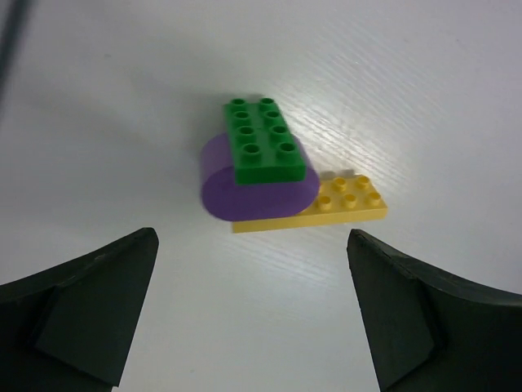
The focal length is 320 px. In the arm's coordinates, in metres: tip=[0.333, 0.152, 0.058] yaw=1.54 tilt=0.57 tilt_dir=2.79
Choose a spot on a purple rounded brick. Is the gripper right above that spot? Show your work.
Purple rounded brick: pixel (246, 197)
Going straight down, the gripper lands at: (244, 219)
Gap right in the picture: about 0.001 m
Gap up in the picture: about 0.014 m
Picture right, in the arm's axes = (cos(yaw), sin(yaw)) = (cos(1.54), sin(1.54)) = (0.031, 1.000)
Picture up, in the arm's axes = (-sin(yaw), cos(yaw)) = (-1.000, 0.031)
Move = gap right * picture right + gap up * picture up = 0.001 * (0.031, 1.000) + 0.014 * (-1.000, 0.031) = (-0.014, 0.001) m
Goal = tip + move = (0.333, 0.152) + (-0.014, 0.001) = (0.319, 0.153) m
Distance to move = sqrt((-0.014)^2 + 0.001^2) = 0.014 m
Lined up (within 0.02 m)? 0.014 < 0.02, so yes
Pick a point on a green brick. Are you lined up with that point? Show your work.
Green brick: pixel (262, 141)
Going straight down, the gripper lands at: (244, 219)
Gap right in the picture: about 0.010 m
Gap up in the picture: about 0.041 m
Picture right, in the arm's axes = (cos(yaw), sin(yaw)) = (cos(1.54), sin(1.54)) = (0.031, 1.000)
Picture up, in the arm's axes = (-sin(yaw), cos(yaw)) = (-1.000, 0.031)
Move = gap right * picture right + gap up * picture up = 0.010 * (0.031, 1.000) + 0.041 * (-1.000, 0.031) = (-0.041, 0.011) m
Goal = tip + move = (0.333, 0.152) + (-0.041, 0.011) = (0.292, 0.163) m
Distance to move = sqrt((-0.041)^2 + 0.011^2) = 0.042 m
Lined up (within 0.02 m)? 0.042 >= 0.02, so no
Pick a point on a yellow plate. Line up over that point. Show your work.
Yellow plate: pixel (351, 205)
Going straight down, the gripper lands at: (244, 219)
Gap right in the picture: about 0.066 m
Gap up in the picture: about -0.002 m
Picture right, in the arm's axes = (cos(yaw), sin(yaw)) = (cos(1.54), sin(1.54)) = (0.031, 1.000)
Picture up, in the arm's axes = (-sin(yaw), cos(yaw)) = (-1.000, 0.031)
Move = gap right * picture right + gap up * picture up = 0.066 * (0.031, 1.000) + (-0.002) * (-1.000, 0.031) = (0.004, 0.066) m
Goal = tip + move = (0.333, 0.152) + (0.004, 0.066) = (0.337, 0.218) m
Distance to move = sqrt(0.004^2 + 0.066^2) = 0.066 m
Already lined up (within 0.02 m)? 0.066 >= 0.02, so no
